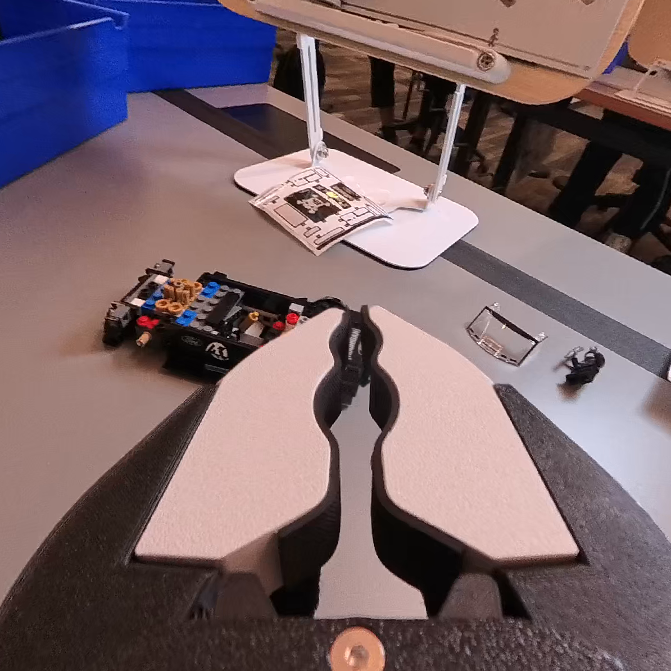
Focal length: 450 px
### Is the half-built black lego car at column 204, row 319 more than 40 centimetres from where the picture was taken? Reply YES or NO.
NO

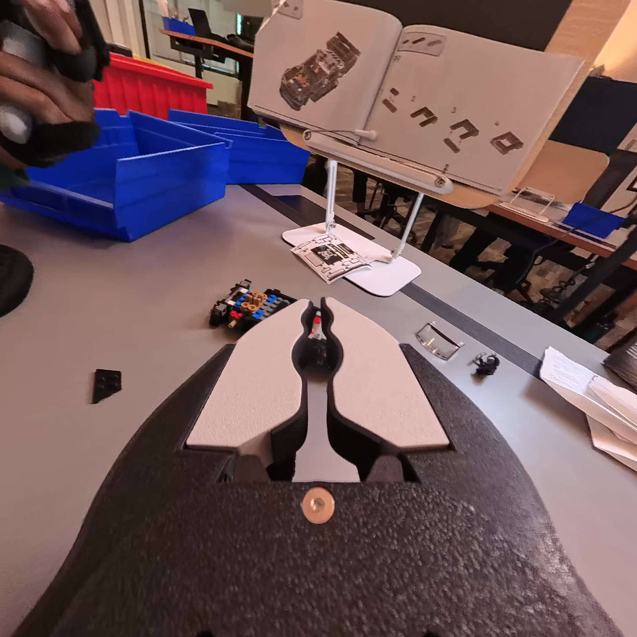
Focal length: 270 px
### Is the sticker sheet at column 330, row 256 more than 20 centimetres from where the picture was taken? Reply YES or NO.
YES

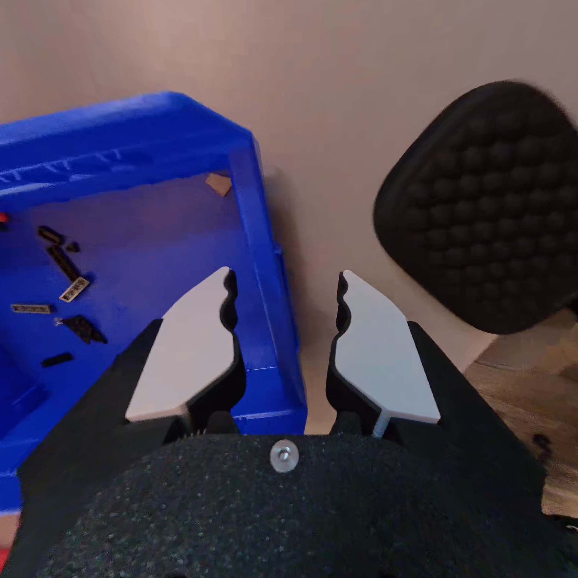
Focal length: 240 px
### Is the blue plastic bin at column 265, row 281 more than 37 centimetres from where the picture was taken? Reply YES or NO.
NO

